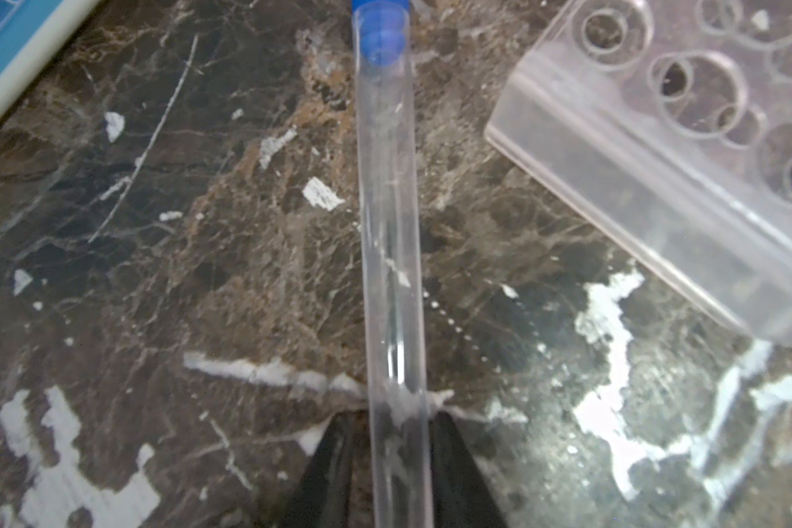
1. How far forward of the tool tip is the tube at (392, 304), along the tool axis? Give it in centimetres.
About 1.8 centimetres.
2. lateral delta fingertips to the tube at (392, 304)
Give it in centimetres.
Should be 0.2 centimetres to the right.
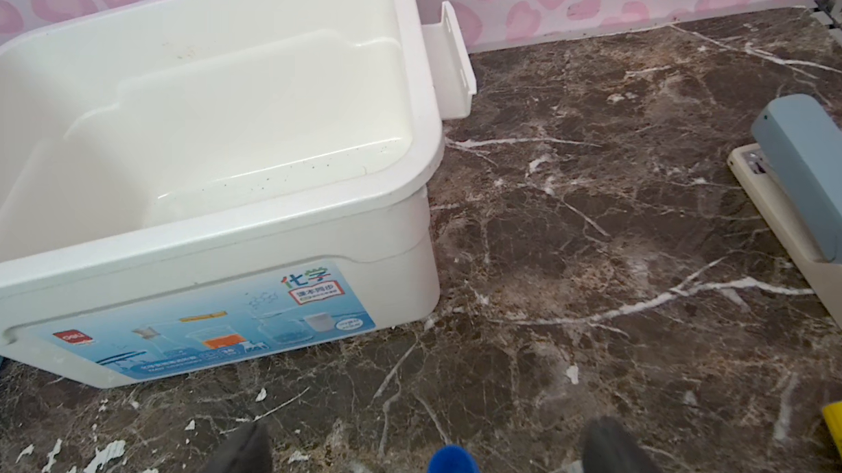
3. How far forward of the tool tip is the bin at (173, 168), along the tool axis? Give it in centimetres.
About 34.5 centimetres.
4. lateral delta fingertips to the bin
Give it in centimetres.
Should be 23.6 centimetres to the left.
